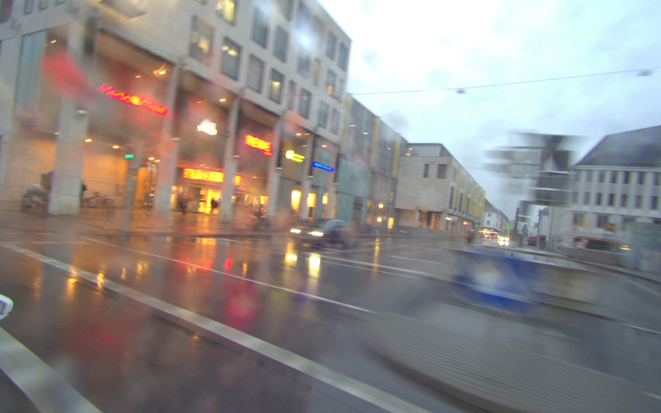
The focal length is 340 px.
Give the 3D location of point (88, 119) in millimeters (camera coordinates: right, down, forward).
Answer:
(-12304, -4692, 17178)

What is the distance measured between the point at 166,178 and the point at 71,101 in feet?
19.9

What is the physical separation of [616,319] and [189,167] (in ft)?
106

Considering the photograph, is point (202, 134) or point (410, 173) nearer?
point (202, 134)

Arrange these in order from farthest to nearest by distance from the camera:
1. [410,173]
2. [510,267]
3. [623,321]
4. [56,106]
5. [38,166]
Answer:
[410,173], [38,166], [56,106], [623,321], [510,267]

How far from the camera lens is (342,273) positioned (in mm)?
9297

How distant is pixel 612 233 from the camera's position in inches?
1948

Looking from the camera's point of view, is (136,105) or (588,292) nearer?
(588,292)

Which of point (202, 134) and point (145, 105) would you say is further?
point (202, 134)

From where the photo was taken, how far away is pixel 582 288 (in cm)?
893

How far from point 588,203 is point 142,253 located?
60.8 m

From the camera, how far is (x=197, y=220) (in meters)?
34.4

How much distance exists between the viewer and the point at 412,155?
6810 cm

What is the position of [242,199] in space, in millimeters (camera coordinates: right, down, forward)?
(-9301, -1658, 35121)

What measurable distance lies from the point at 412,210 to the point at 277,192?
1682 inches

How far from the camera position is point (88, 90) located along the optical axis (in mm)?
16731

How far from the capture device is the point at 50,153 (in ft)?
66.5

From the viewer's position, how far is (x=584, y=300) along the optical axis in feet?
29.1

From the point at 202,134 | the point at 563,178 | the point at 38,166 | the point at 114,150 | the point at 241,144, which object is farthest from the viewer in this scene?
the point at 241,144

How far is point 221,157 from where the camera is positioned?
94.0 ft

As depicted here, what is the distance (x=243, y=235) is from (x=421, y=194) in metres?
50.7

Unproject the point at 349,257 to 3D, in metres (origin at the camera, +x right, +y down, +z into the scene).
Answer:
(0.67, 1.57, 13.16)

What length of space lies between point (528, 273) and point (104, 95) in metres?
21.3
